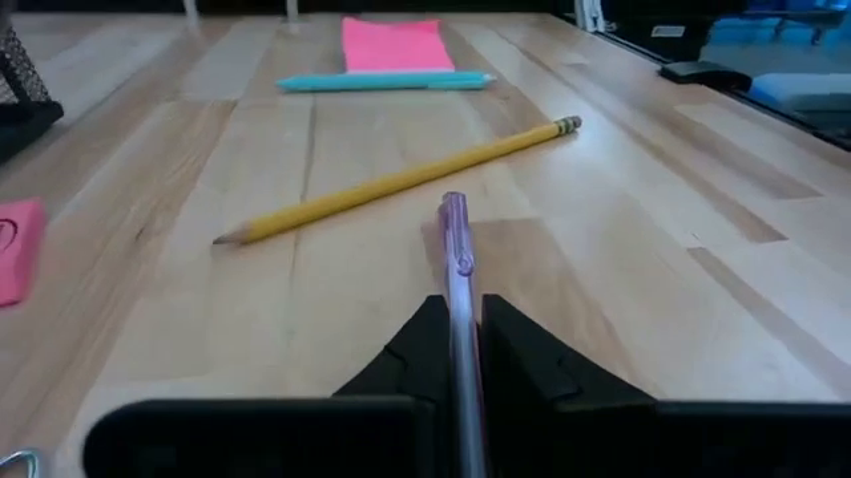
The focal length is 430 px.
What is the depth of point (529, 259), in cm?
13.9
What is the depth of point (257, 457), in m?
0.036
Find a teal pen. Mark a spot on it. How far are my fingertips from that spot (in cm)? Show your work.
Where the fingertips would meet: pixel (468, 318), depth: about 11.0 cm
Teal pen: pixel (447, 80), depth: about 26.7 cm
Ahead = object depth - fingertip depth = 26.7 - 11.0 = 15.7 cm
Right of the fingertips: about 0.1 cm
Down from the fingertips: about -12.0 cm
Straight-line distance = sqrt(ahead^2 + right^2 + down^2) = sqrt(15.7^2 + 0.1^2 + (-12.0)^2) = 19.8 cm
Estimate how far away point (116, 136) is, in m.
0.219
